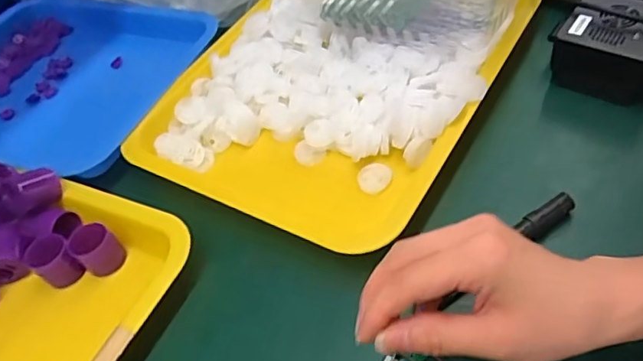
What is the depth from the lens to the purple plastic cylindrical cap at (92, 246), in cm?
40.4
